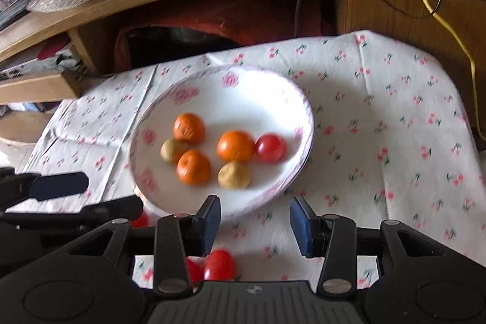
Suppose you set the small red tomato at (271, 147) and the white floral plate at (253, 99) one over the other. Which one could fully conceal the other beneath it, the small red tomato at (271, 147) or the white floral plate at (253, 99)?
The white floral plate
Suppose you trimmed away the left half of the picture. Would most of the cherry-print cloth at (393, 152) remain?
Yes
